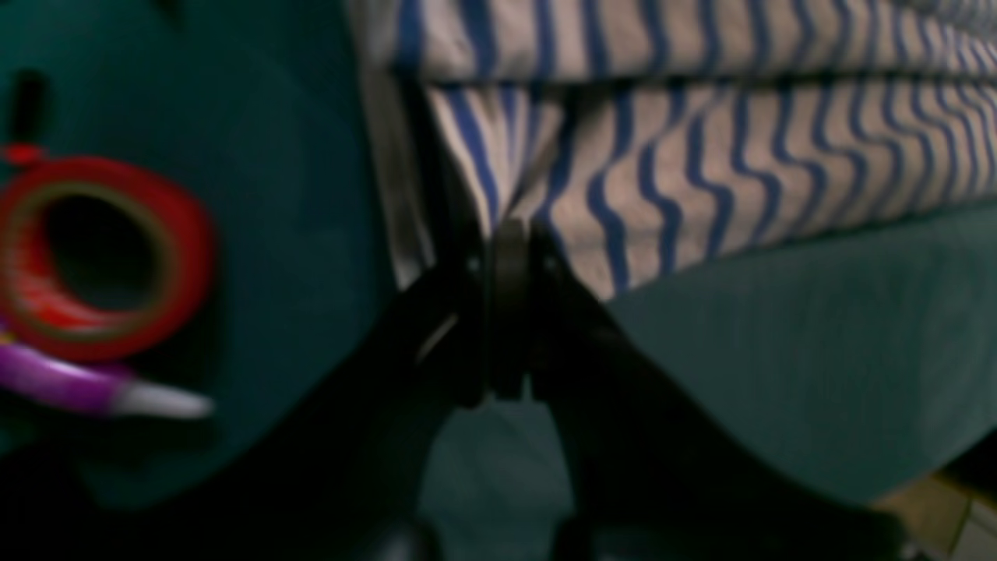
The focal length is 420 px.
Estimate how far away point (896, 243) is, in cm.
19.3
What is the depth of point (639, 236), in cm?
14.0
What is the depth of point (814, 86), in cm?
15.1
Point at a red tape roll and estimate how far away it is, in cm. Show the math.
Location: (84, 333)
Endpoints: (106, 160), (106, 360)
Apparent size = 360 - 160 = 200 px
Real size ~ 4.8 cm
Depth = focal length * real size / apparent size = 420 * 4.8 / 200 = 10.1 cm
